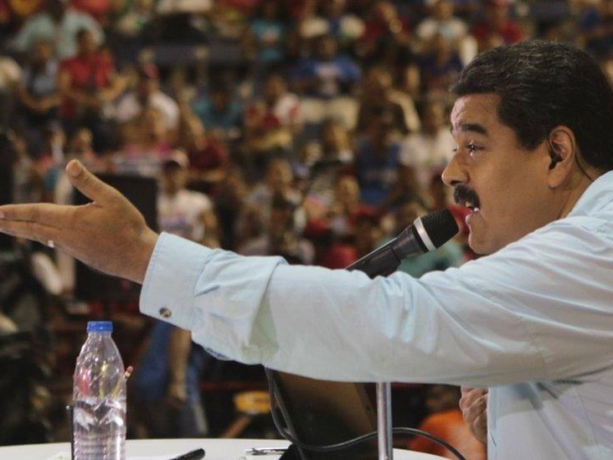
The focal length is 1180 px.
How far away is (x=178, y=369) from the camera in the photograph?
251 inches

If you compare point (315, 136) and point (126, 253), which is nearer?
point (126, 253)

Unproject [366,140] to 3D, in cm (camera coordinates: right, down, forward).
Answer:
(44, -65, 859)

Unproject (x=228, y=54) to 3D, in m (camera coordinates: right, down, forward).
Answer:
(-0.71, -1.60, 10.72)

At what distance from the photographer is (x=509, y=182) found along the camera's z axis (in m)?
1.85

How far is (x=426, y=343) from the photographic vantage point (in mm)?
1530

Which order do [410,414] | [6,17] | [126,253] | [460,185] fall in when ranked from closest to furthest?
[126,253], [460,185], [410,414], [6,17]

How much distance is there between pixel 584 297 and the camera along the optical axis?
159cm

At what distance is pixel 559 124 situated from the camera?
5.99 feet

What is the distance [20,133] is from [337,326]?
7.62 metres

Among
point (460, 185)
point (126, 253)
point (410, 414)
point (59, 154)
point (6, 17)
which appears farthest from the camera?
point (6, 17)

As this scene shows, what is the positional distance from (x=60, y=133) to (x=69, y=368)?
8.41 feet

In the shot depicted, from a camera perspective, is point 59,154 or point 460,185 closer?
point 460,185

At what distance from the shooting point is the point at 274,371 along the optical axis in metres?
1.93

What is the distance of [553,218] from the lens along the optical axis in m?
1.89

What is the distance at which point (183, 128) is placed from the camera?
29.3 ft

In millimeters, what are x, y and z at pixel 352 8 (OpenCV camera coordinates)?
(415, -2011, 10707)

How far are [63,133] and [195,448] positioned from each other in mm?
6815

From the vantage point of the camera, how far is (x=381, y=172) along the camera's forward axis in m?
8.42

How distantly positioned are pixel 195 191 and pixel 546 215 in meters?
6.69

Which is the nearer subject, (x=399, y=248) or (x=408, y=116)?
(x=399, y=248)

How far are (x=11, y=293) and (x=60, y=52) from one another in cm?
390

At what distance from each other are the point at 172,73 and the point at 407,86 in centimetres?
238
